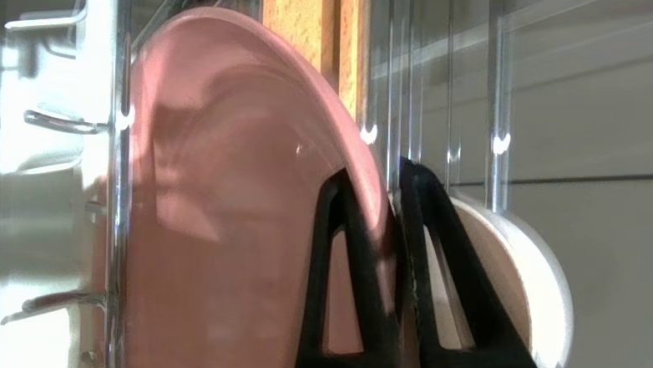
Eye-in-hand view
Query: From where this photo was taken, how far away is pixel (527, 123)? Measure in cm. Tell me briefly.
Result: Estimated at 39.0 cm.
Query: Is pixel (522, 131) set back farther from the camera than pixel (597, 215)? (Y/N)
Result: Y
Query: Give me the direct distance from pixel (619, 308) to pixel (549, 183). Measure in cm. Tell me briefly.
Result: I'd say 9.5 cm.
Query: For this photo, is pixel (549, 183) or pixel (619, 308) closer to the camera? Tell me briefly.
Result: The closer one is pixel (619, 308).
